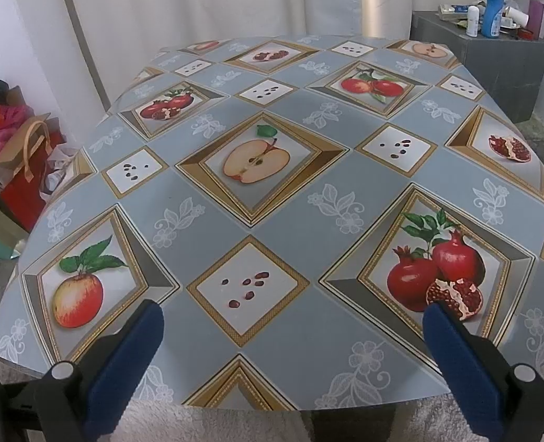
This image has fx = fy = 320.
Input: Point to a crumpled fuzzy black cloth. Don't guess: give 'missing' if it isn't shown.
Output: missing
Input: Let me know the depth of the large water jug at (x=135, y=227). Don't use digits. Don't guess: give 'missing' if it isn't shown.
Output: missing
